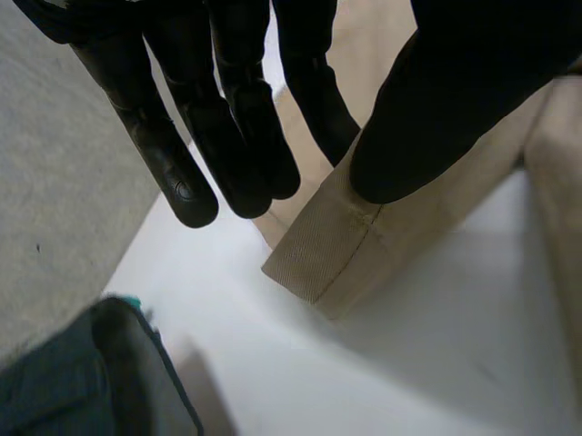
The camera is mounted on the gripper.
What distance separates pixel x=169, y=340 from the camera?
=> 27.2 cm
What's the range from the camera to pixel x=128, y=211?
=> 53.4 cm
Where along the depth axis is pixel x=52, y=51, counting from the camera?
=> 47.0 cm
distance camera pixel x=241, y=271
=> 24.7 cm
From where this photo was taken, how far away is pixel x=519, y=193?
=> 13.5 cm
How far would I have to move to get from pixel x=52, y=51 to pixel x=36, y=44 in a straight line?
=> 1.7 cm
